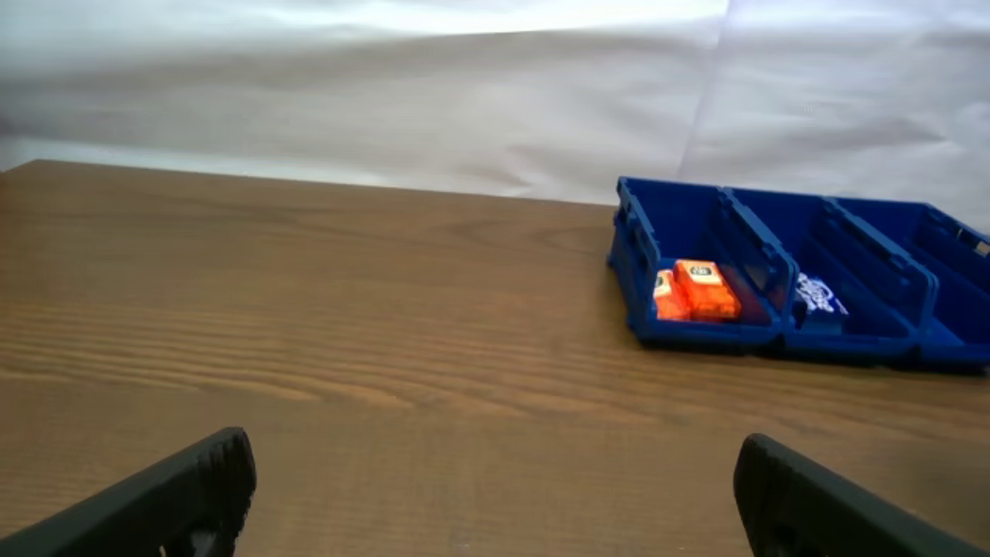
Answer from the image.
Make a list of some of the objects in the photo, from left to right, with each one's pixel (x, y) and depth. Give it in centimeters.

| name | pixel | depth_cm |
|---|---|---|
| blue plastic bin | [656, 223] | 49.1 |
| orange packet | [667, 296] | 40.8 |
| orange packet | [707, 296] | 39.2 |
| dark blue packet | [817, 308] | 40.2 |
| blue plastic bin | [887, 296] | 38.4 |
| blue plastic bin | [958, 331] | 42.3 |

